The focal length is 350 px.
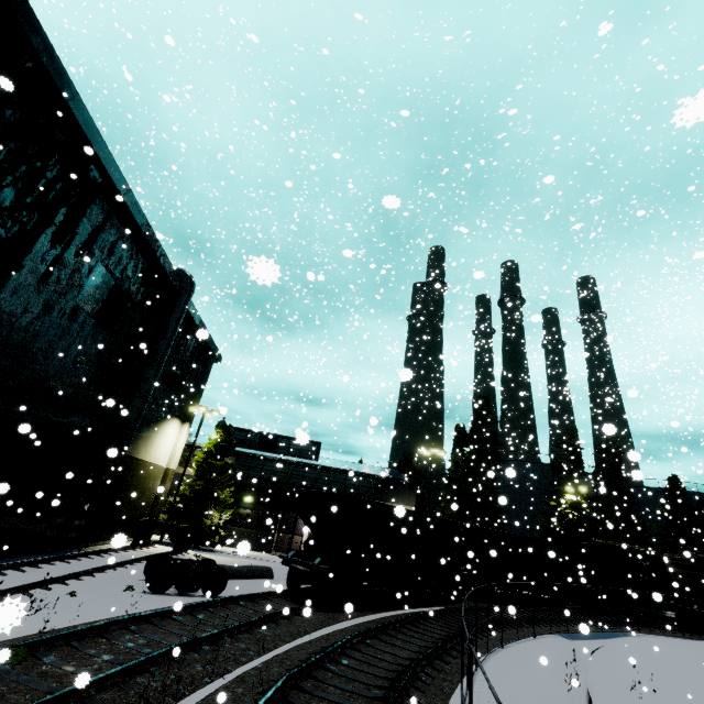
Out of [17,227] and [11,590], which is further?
[17,227]

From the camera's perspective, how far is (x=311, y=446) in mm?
36812

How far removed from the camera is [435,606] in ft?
62.7

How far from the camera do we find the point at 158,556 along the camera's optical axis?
1488 centimetres

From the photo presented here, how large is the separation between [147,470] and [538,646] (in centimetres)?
2528

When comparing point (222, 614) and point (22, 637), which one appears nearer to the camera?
point (22, 637)

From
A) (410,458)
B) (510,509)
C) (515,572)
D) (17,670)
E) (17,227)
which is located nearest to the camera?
(17,670)

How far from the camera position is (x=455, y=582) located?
21.8 meters

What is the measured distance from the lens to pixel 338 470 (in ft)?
108

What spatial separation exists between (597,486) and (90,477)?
151 ft

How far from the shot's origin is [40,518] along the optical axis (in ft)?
52.9

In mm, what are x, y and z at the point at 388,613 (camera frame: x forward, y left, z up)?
(15922, -1667, -11817)

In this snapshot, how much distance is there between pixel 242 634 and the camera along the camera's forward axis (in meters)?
9.85

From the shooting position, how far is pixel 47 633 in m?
8.12

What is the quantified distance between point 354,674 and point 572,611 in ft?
76.9

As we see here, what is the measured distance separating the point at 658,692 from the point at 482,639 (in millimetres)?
5275

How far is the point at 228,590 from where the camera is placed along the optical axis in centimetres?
1515

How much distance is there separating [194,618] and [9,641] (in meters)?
4.37

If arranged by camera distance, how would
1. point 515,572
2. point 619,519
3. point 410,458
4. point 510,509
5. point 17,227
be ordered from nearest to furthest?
point 17,227, point 515,572, point 619,519, point 510,509, point 410,458

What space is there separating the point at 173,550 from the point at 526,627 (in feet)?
63.8

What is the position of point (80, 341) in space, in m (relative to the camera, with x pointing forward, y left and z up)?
(16.59, 12.78, 0.49)

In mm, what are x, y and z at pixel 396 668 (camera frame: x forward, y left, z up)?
(9172, -1161, -8240)
